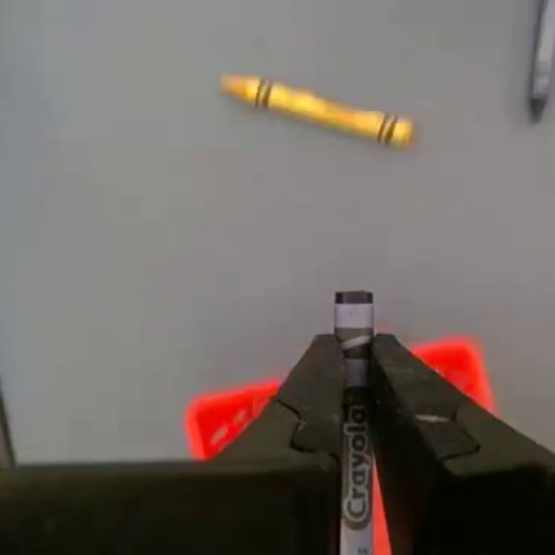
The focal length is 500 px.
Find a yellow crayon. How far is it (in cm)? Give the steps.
Location: (387, 128)
Endpoints: (222, 83), (411, 135)
Apparent span = √((411 - 222)² + (135 - 83)²) = 196 px
True span ≈ 9.3 cm
Depth = focal length · true span / apparent span = 500 · 9.3 / 196 = 23.7 cm
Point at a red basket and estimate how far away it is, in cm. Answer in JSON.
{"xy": [224, 410], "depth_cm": 19.0}
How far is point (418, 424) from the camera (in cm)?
6.8
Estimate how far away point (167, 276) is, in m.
0.247
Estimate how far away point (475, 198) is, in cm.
23.6
